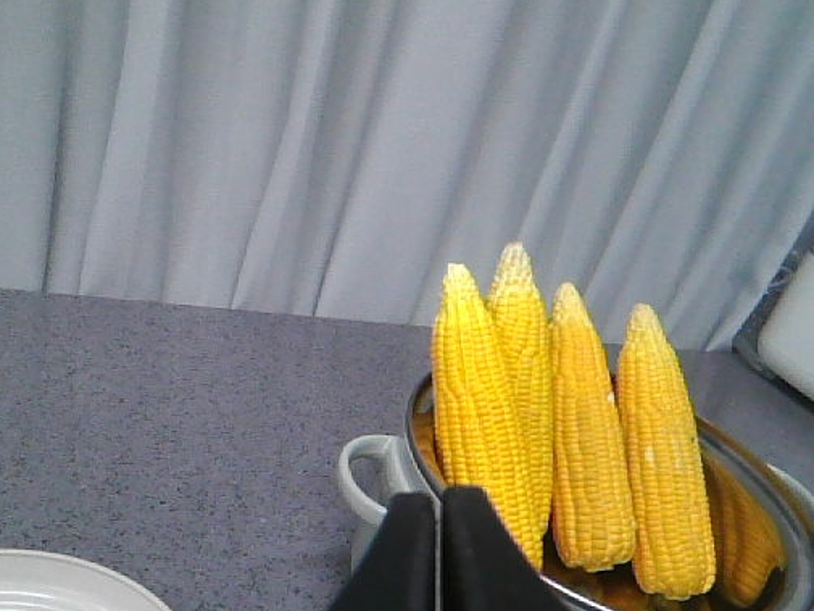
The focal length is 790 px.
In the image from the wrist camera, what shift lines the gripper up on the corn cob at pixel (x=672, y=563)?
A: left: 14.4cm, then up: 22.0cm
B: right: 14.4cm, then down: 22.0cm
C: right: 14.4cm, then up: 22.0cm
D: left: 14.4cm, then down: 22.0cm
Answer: B
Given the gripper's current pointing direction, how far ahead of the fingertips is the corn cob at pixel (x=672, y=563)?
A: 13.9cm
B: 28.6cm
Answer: B
